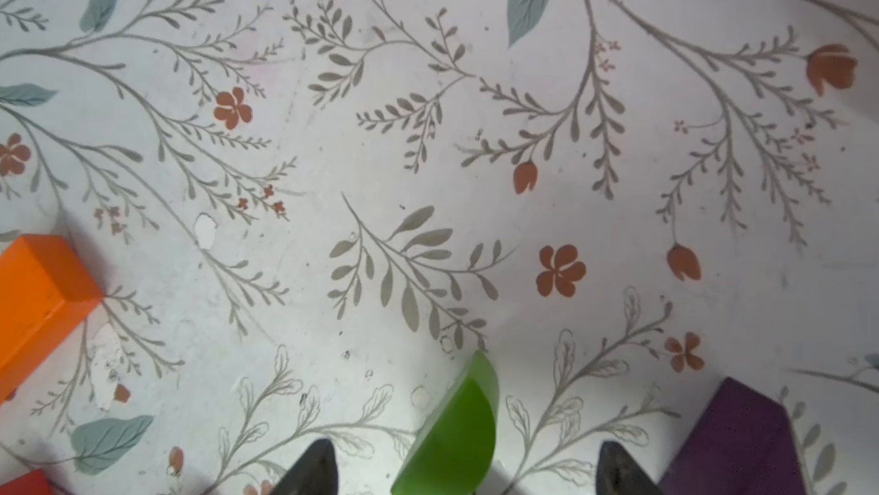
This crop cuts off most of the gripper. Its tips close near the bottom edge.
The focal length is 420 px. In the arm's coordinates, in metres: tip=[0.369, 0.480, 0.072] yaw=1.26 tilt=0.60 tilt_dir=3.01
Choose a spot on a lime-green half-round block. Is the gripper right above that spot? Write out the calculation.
Lime-green half-round block: at (453, 445)
Spot straight below the gripper: (475, 446)
Gap right in the image ≈ -0.006 m
Gap up in the image ≈ 0.000 m
Image right, in the arm's axes = (cos(yaw), sin(yaw)) = (cos(1.26), sin(1.26)) = (0.306, 0.952)
Image up, in the arm's axes = (-sin(yaw), cos(yaw)) = (-0.952, 0.306)
Move = gap right · image right + gap up · image up = -0.006 · (0.306, 0.952) + 0.000 · (-0.952, 0.306) = (-0.002, -0.006) m
New position = tip + move = (0.369, 0.480) + (-0.002, -0.006) = (0.367, 0.474) m
Distance to move = √((-0.002)² + (-0.006)²) = 0.006 m
Lined up (within 0.02 m)? 0.006 < 0.02, so yes
